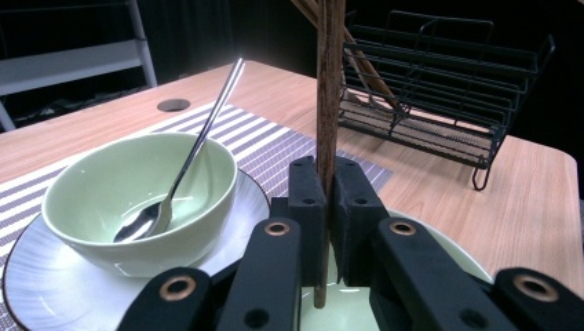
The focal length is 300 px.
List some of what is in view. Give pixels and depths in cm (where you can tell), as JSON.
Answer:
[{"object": "metal spoon", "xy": [200, 138], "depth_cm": 24.8}, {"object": "white plate", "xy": [42, 290], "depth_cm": 19.4}, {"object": "chopstick", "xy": [329, 104]}]

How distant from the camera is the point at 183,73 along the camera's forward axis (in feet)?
7.361

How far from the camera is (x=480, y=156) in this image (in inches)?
13.79

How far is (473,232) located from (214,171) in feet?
0.792

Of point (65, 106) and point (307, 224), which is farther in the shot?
point (65, 106)

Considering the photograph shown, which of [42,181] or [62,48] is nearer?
[42,181]

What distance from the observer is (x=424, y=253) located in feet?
0.205

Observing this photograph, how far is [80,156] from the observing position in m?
0.344

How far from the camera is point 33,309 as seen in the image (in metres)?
0.177

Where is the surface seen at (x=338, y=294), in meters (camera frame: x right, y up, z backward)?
(0.028, -0.080, -0.187)

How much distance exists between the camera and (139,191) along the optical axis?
250 mm

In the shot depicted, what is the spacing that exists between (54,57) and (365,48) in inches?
68.37

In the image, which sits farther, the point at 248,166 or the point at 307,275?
the point at 248,166

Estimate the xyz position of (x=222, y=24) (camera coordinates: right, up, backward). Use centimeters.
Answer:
(-54.5, 109.9, -230.6)

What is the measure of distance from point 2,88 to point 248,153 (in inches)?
64.74

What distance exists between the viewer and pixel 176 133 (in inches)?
9.96

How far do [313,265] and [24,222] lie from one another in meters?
0.303

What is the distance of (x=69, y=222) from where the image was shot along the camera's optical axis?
19.3 cm
